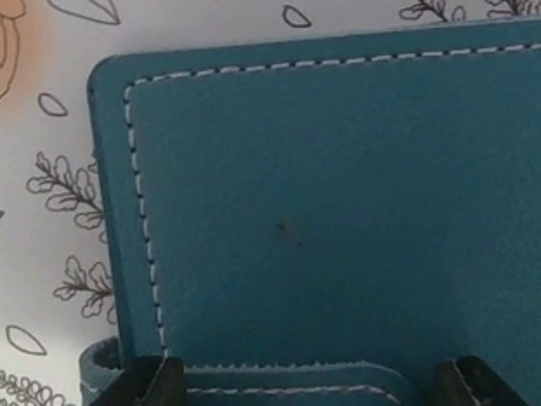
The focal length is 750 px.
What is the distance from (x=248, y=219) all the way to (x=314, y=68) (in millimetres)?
20

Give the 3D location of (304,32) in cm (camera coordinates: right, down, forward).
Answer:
(0.5, -2.3, 10.1)

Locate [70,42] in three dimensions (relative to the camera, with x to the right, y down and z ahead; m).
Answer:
(-0.028, -0.023, 0.106)

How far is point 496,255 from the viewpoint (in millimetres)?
91

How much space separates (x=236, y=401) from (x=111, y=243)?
0.082 feet

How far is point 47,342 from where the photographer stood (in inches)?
4.67

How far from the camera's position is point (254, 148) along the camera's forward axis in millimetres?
91

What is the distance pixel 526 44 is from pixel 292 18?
3.2 cm

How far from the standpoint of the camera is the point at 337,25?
100 millimetres

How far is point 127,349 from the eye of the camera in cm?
9.9

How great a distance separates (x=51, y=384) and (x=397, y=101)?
0.071 meters

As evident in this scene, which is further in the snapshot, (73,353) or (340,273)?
(73,353)

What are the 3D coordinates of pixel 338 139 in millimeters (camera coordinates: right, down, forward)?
(8, -8, 90)

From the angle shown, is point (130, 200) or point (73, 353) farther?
point (73, 353)

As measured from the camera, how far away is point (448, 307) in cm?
9.3

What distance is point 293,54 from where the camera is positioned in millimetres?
89

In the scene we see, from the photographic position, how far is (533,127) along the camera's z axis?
8.6cm

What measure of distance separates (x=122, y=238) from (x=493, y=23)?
0.172ft

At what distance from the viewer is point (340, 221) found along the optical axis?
0.301 feet

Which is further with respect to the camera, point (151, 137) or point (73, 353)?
point (73, 353)
